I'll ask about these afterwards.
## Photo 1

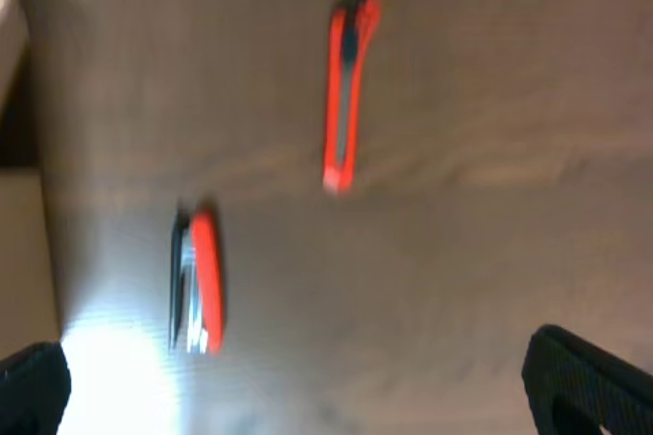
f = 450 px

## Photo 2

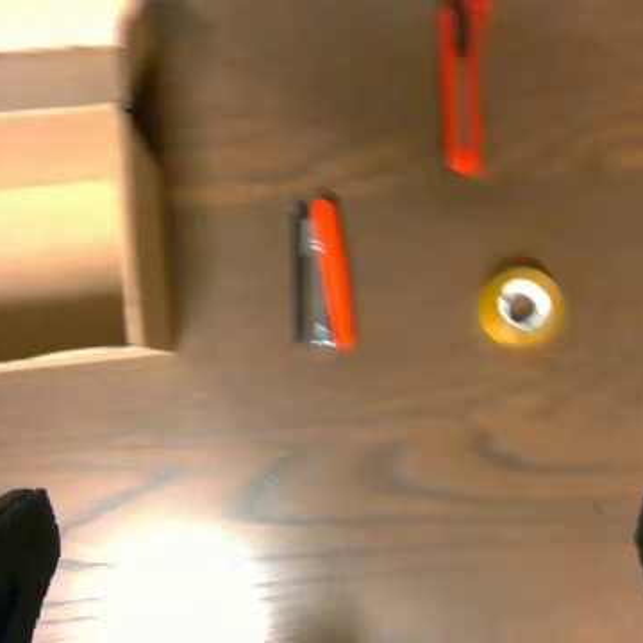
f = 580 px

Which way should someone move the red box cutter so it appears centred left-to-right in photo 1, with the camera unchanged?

right

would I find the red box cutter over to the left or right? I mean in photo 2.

right

